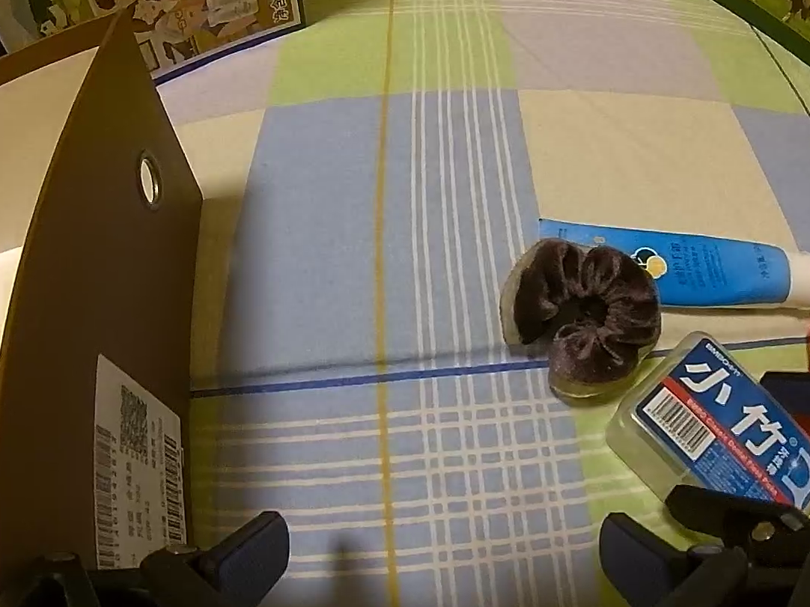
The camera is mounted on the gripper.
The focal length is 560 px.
Would you mind estimating how wide the dark scrunchie is?
Answer:
Approx. 58 mm.
I need the actual distance from the blue label at column 710, row 414 to the dark scrunchie at column 590, row 299, not the on-screen one.
Answer:
Approx. 62 mm.
Tell me the distance between the camera and the blue label at column 710, row 414.
Answer:
Approx. 187 mm.
The dark scrunchie is how far from the camera?
Answer:
Approx. 204 mm.
